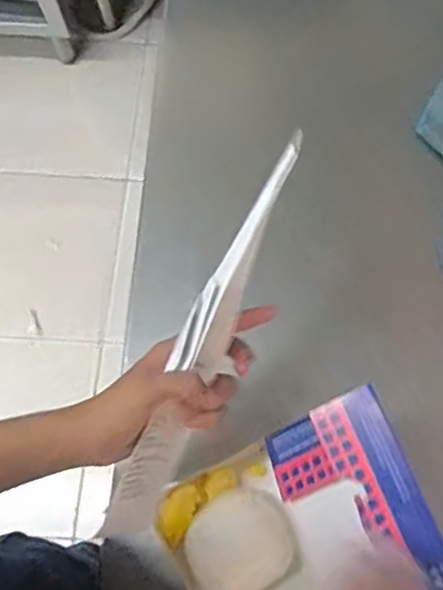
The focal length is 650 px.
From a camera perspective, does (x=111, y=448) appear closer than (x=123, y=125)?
Yes

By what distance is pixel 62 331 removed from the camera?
4.660ft

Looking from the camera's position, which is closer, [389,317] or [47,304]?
[389,317]

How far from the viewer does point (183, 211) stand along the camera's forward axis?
1351mm

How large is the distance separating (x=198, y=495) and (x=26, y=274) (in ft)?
3.364

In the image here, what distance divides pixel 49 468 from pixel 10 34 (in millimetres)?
1321

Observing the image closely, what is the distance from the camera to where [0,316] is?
1422mm

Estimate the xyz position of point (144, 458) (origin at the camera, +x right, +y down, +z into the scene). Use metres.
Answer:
(-0.053, 0.115, 0.467)

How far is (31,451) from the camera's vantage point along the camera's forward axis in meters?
0.441

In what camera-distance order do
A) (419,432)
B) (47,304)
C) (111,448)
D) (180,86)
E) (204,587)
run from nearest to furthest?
(111,448) → (204,587) → (419,432) → (180,86) → (47,304)

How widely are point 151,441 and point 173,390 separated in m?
0.047

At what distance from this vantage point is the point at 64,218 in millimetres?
1490

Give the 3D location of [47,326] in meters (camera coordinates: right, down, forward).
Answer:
(-0.364, 0.067, 1.416)

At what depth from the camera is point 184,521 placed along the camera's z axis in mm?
542

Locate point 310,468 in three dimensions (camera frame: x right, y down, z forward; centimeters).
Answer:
(6.8, 13.3, 49.6)

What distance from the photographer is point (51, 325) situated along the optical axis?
1420 millimetres

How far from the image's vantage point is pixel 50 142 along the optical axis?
154.4 centimetres

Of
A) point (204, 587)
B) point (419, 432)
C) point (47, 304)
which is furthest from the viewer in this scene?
point (47, 304)

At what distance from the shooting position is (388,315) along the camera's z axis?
2.086 ft

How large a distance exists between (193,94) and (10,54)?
21.51 inches

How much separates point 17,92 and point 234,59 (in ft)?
1.974

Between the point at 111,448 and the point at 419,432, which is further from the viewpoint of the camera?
the point at 419,432

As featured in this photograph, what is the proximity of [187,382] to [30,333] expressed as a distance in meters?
1.037
